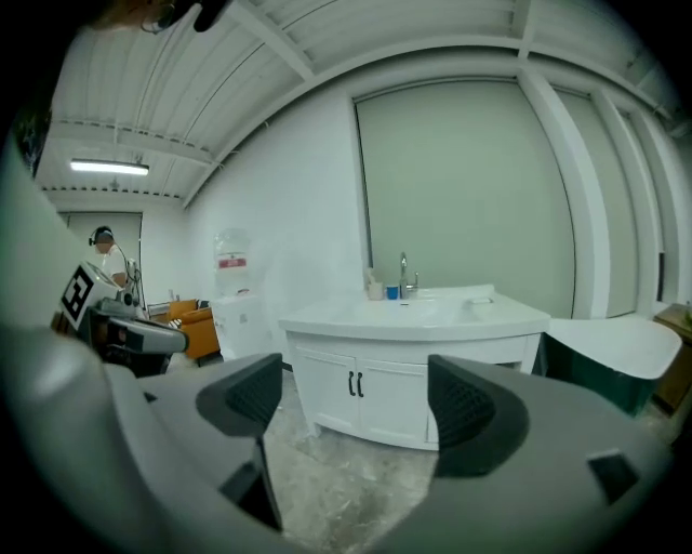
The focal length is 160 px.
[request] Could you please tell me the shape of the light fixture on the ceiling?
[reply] Long and narrow, like a bar
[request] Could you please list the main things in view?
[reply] In view are a white sink cabinet with a faucet, a small blue cup, a water dispenser, an orange-brown chair, a person, a ceiling light and gripper jaws.
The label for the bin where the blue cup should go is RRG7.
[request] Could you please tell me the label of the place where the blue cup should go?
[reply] The blue cup should go in the bin labelled RRG7.
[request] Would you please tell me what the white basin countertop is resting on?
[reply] A white cabinet
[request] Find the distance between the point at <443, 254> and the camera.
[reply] 92.7 centimetres.
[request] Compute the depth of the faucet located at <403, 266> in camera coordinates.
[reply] 85.0 centimetres.
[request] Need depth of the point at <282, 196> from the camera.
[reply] 128.4 centimetres.
